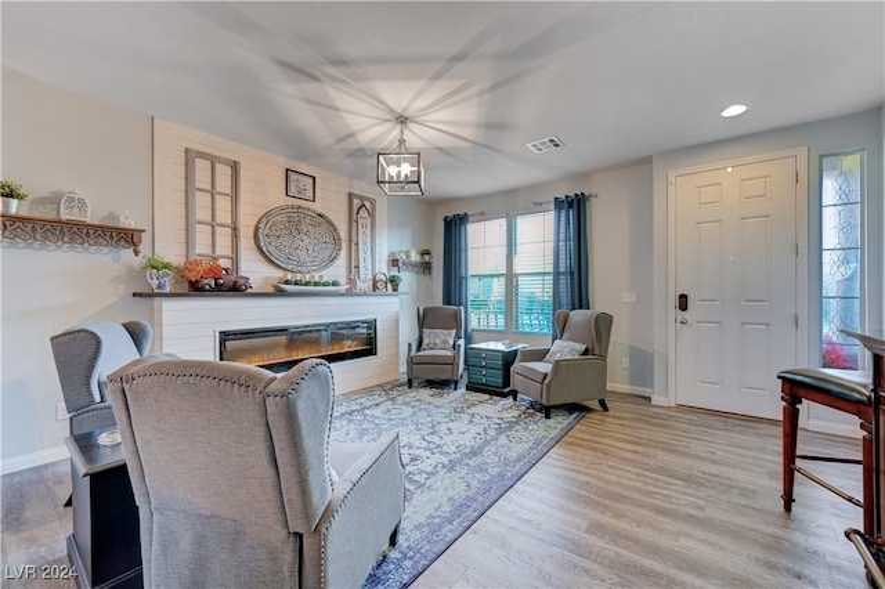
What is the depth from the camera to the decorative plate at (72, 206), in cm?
264.3
